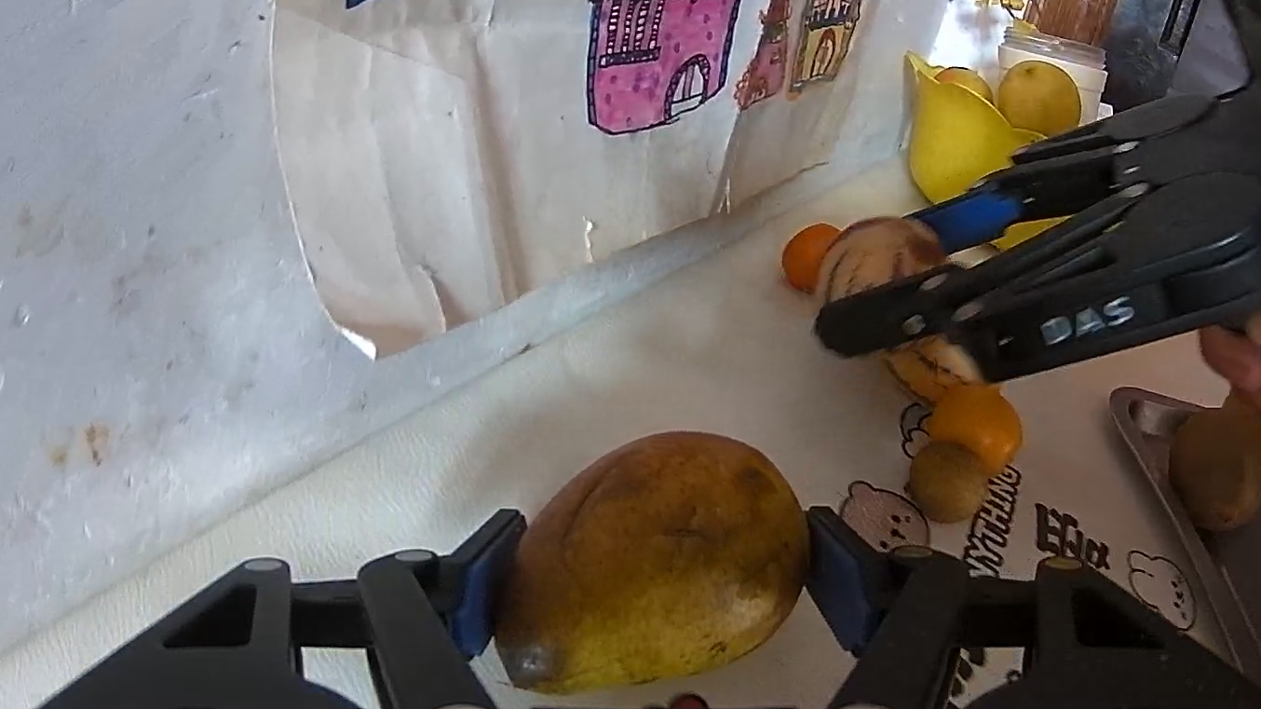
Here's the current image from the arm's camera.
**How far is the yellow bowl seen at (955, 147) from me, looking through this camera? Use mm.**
419 millimetres

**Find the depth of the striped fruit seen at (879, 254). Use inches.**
8.2 inches

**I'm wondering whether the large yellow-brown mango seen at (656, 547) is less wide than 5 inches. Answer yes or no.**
Yes

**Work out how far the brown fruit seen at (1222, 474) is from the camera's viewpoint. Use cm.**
22.4 centimetres

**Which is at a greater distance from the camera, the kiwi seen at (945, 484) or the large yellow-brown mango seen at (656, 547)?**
The kiwi

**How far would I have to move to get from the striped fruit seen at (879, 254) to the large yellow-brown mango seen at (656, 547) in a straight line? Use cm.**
13.2 centimetres

